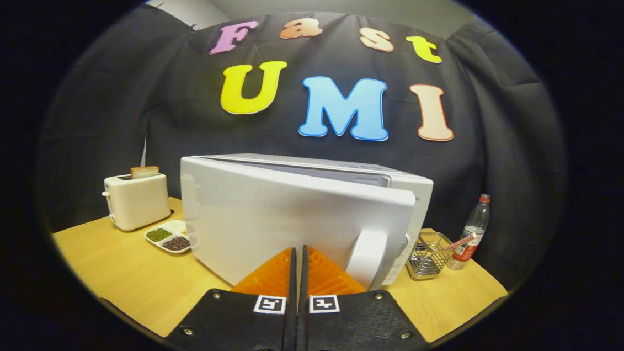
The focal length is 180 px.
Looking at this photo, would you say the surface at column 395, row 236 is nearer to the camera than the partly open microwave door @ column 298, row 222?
yep

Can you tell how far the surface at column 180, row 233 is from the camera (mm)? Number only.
349

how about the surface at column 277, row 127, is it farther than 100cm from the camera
nope

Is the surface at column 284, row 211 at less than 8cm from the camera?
nope

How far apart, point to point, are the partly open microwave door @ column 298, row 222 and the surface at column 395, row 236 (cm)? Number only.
8.1

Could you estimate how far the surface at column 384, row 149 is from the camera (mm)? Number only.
618

